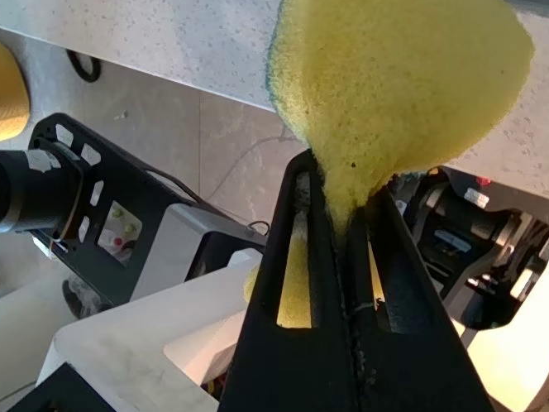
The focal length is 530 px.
[request] quick q: the surface at (441, 259) under 22 inches from the cam?
A. No B. Yes
[reply] A
[request] Which sits further from the lens, the surface at (512, 287) or the surface at (18, 179)?
A. the surface at (512, 287) B. the surface at (18, 179)
[reply] A
[request] Camera distance of the surface at (282, 146)?
A. 94 inches B. 36 inches C. 58 inches
[reply] C
